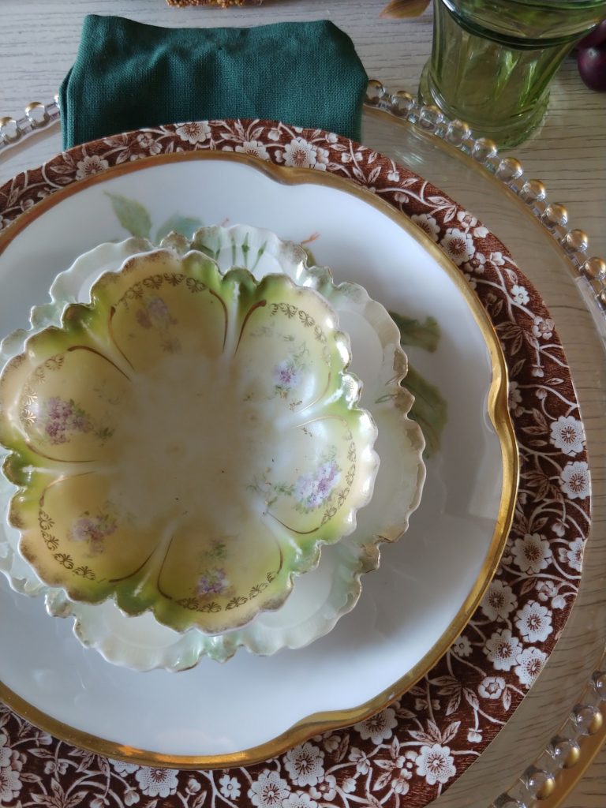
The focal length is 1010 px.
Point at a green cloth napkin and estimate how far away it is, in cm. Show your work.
Pixel: (209, 77)
Edge pixels: (64, 80), (364, 75)
Size in the image = √((364 - 64)² + (80 - 75)²) = 300 px
Actual size ≈ 11.8 cm
Distance from the camera = focal length · actual size / size in the image = 1010 · 11.8 / 300 = 39.7 cm
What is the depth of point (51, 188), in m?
0.375
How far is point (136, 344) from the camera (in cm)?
37.6
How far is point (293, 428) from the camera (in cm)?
37.1
